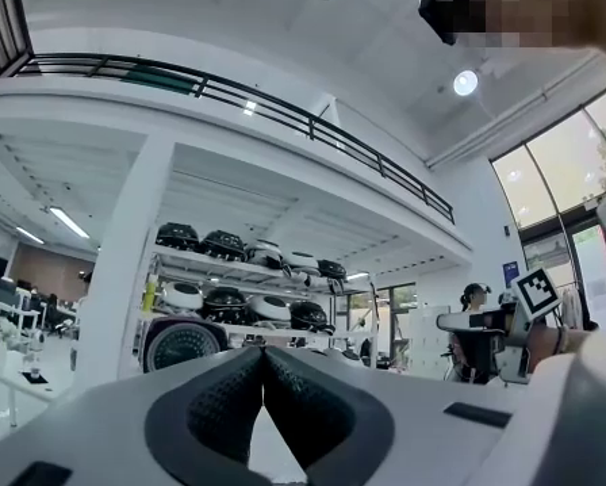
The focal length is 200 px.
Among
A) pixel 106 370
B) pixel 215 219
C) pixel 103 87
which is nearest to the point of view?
pixel 106 370

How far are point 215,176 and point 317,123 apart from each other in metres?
1.617

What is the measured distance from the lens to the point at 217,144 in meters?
1.417

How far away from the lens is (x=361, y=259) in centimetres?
433.3

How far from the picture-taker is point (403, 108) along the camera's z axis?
4.330m

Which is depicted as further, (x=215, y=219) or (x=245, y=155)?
(x=215, y=219)

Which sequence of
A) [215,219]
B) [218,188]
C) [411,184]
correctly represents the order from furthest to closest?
[411,184], [215,219], [218,188]

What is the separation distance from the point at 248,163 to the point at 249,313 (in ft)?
3.857

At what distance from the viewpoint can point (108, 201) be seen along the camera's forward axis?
2.252 meters

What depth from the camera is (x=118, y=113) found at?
3.344 ft

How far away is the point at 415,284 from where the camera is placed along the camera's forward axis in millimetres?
5079

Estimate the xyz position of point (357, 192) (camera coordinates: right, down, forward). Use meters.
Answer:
(0.585, -0.525, 2.165)

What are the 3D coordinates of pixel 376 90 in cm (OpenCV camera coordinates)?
(169.8, -323.3, 385.3)

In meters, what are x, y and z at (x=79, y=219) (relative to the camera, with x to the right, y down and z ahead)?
(-4.498, -0.538, 2.654)

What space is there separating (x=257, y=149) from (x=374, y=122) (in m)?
3.268

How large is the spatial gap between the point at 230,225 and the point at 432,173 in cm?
511.8

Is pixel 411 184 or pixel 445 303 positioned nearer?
pixel 411 184

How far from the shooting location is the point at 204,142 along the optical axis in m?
1.363

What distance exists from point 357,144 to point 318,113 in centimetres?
177.7

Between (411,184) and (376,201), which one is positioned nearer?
(376,201)

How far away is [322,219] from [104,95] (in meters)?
2.848

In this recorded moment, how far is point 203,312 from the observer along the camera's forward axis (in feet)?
4.035

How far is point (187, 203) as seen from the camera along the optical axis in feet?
8.222
